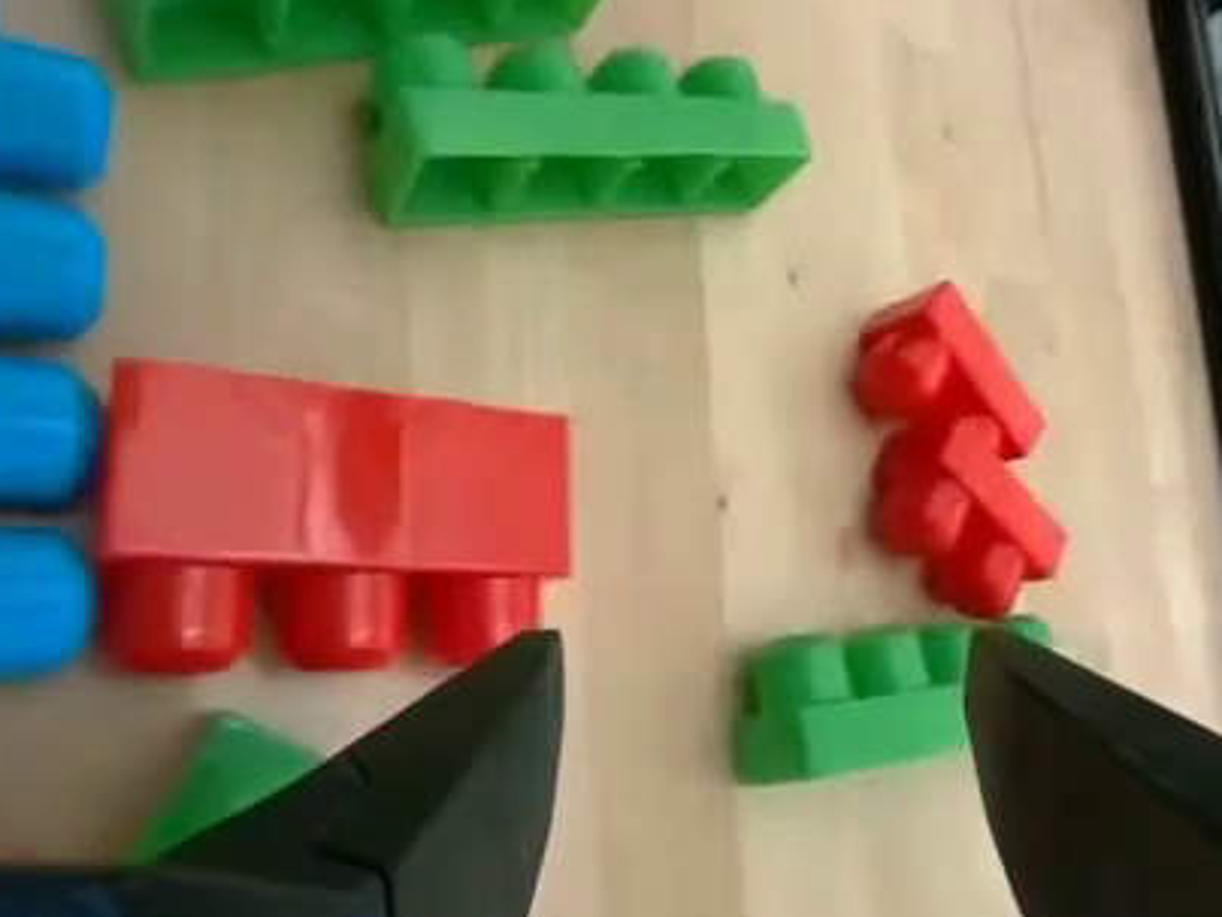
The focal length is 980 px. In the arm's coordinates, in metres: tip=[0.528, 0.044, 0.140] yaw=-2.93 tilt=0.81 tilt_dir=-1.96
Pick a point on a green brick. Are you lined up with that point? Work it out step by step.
Green brick: pixel (225, 10)
Where the gripper would land, going straight down: (403, 717)
Error right in the picture ≈ -0.060 m
Error up in the picture ≈ 0.149 m
Picture right, in the arm's axes = (cos(yaw), sin(yaw)) = (cos(-2.93), sin(-2.93)) = (-0.978, -0.210)
Picture up, in the arm's axes = (-sin(yaw), cos(yaw)) = (0.210, -0.978)
Move = error right × picture right + error up × picture up = -0.060 × (-0.978, -0.210) + 0.149 × (0.210, -0.978) = (0.090, -0.133) m
New position = tip + move = (0.528, 0.044) + (0.090, -0.133) = (0.618, -0.089) m
Distance to move = √(0.090² + (-0.133)²) = 0.161 m
Lined up (within 0.02 m)? 0.161 ≥ 0.02, so no
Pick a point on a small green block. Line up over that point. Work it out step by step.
Small green block: pixel (246, 767)
Where the gripper would land, going straight down: (403, 717)
Error right in the picture ≈ -0.037 m
Error up in the picture ≈ -0.012 m
Picture right, in the arm's axes = (cos(yaw), sin(yaw)) = (cos(-2.93), sin(-2.93)) = (-0.978, -0.210)
Picture up, in the arm's axes = (-sin(yaw), cos(yaw)) = (0.210, -0.978)
Move = error right × picture right + error up × picture up = -0.037 × (-0.978, -0.210) + (-0.012) × (0.210, -0.978) = (0.034, 0.020) m
New position = tip + move = (0.528, 0.044) + (0.034, 0.020) = (0.562, 0.064) m
Distance to move = √(0.034² + 0.020²) = 0.039 m
Lined up already (within 0.02 m)? 0.039 ≥ 0.02, so no
